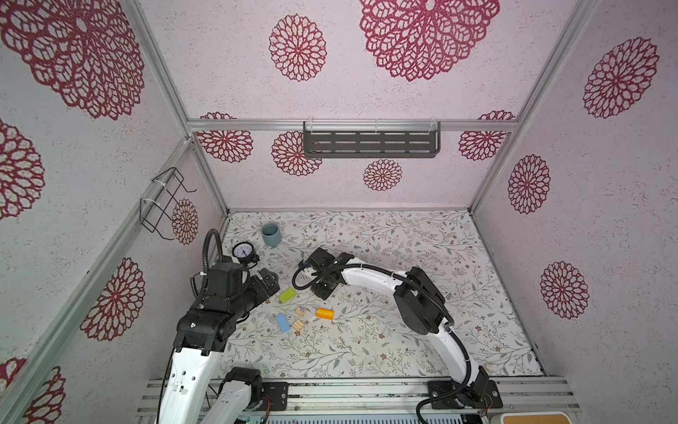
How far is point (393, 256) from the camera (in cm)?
107.7
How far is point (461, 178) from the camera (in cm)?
115.8
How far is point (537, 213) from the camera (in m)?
0.91
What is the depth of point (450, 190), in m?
1.22
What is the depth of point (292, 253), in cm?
108.1
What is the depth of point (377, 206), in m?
1.28
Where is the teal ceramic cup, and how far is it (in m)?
(272, 234), 1.056 m
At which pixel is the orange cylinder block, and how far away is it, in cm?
(328, 314), 90.4 cm
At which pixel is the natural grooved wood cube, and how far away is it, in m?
(298, 324), 0.879 m
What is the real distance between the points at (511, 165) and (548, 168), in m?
0.19
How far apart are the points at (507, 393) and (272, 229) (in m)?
0.96
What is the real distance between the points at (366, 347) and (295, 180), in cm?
73.4
